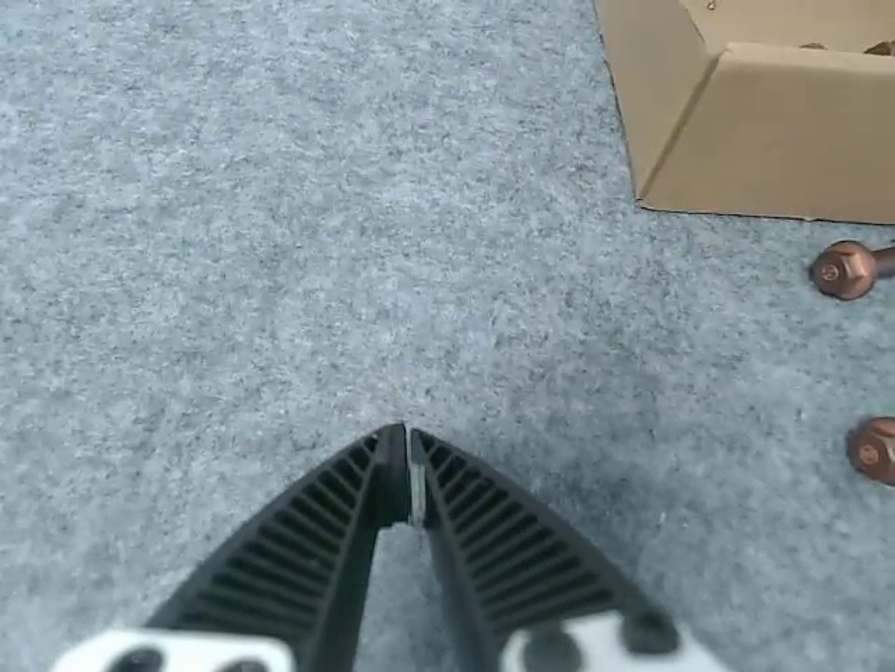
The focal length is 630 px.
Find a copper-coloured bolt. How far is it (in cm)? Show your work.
Location: (871, 444)
Edge pixels: (871, 419), (871, 478)
Size in pixels = 478 − 419 = 59 px
Actual size ≈ 1.7 cm
Depth = focal length × actual size / size in pixels = 630 × 1.7 / 59 = 18.2 cm
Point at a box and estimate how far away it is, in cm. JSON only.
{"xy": [757, 105], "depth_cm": 19.4}
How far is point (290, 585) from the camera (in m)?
0.088
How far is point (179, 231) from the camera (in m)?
0.211
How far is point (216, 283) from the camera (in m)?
0.203
